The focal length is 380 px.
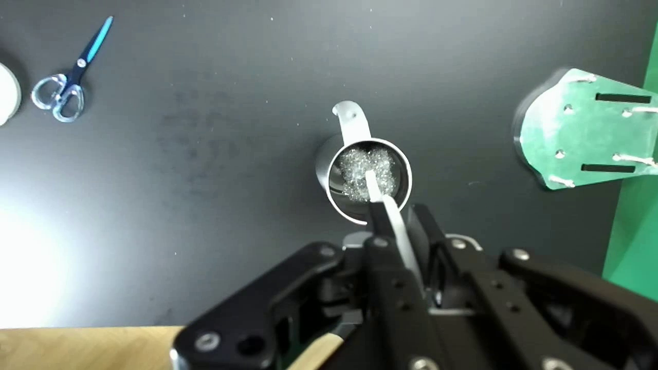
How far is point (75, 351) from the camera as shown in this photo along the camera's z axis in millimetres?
1440

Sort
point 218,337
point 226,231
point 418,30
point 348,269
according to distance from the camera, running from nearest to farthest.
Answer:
point 218,337
point 348,269
point 418,30
point 226,231

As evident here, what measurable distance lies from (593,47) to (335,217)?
0.489 m

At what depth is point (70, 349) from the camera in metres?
1.435

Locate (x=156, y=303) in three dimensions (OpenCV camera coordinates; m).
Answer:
(-0.287, 0.193, 0.619)

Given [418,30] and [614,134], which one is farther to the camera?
[614,134]

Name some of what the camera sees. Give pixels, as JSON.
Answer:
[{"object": "bottle brush", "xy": [374, 189]}]

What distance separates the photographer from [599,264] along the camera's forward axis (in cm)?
68.7

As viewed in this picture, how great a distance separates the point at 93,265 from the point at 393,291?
64.2 centimetres

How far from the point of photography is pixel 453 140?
0.607 metres

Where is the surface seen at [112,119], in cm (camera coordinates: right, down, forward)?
(-31.8, -9.7, 55.0)

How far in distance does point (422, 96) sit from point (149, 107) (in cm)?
41.0

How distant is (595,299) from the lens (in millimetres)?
100

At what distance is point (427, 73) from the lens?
579 millimetres

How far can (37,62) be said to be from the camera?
522mm

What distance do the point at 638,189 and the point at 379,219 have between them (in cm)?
74.3

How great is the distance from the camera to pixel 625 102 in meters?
0.599

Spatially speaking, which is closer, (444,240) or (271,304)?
(271,304)
